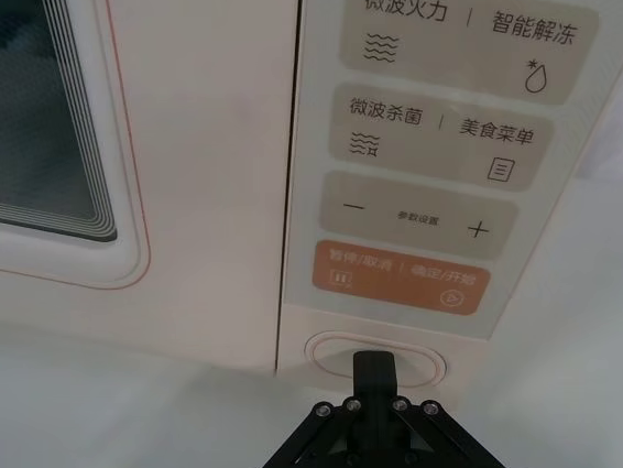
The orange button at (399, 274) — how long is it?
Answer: 5.8 cm
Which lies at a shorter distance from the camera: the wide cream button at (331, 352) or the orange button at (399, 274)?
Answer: the orange button
